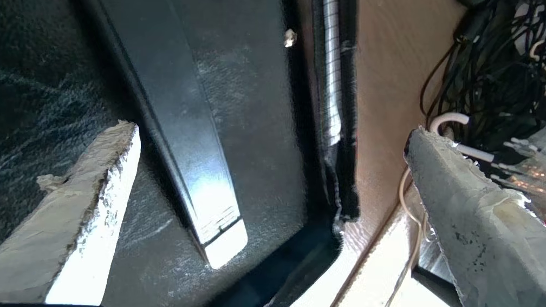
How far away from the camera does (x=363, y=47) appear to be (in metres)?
0.452

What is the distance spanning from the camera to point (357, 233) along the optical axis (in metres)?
0.611

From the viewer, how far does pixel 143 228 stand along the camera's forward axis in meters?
0.313

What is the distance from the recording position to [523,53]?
0.667 metres
